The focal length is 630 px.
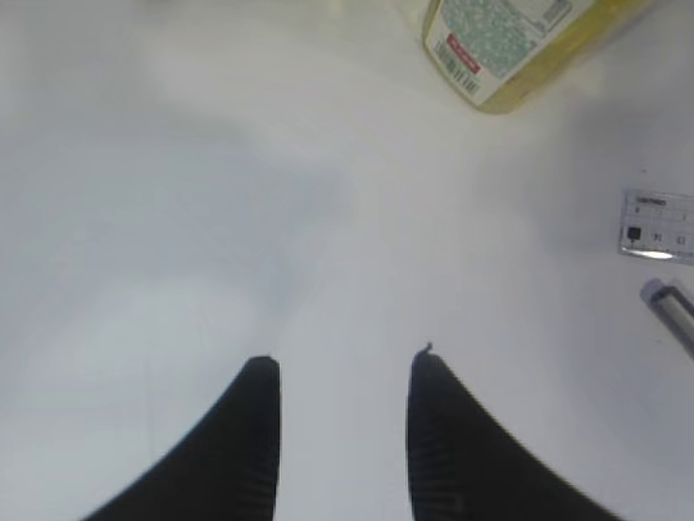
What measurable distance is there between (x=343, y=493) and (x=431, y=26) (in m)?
0.198

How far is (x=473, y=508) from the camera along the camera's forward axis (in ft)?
0.246

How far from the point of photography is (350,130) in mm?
279

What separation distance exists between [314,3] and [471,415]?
0.233m

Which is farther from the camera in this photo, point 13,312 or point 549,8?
point 13,312

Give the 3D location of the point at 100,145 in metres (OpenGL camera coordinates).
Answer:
(-0.108, 0.050, -0.274)

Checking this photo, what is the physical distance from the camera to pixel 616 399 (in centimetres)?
28.0

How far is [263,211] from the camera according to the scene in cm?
27.6

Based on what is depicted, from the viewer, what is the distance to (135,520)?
0.069 meters

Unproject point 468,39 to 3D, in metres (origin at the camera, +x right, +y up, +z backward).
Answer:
(0.045, 0.081, -0.231)

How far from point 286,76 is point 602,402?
0.649 feet

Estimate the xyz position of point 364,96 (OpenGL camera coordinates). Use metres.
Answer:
(0.008, 0.073, -0.280)

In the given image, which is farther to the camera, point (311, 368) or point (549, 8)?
point (311, 368)

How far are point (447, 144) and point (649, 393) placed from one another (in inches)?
5.45

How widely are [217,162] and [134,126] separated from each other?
0.131 feet

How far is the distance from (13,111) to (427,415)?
0.251 m

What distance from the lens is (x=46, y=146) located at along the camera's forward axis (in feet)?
0.896

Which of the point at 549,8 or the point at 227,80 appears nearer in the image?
the point at 549,8

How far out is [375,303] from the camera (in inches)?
10.89

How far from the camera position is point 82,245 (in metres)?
0.272

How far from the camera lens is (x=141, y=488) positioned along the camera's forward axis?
7.7cm
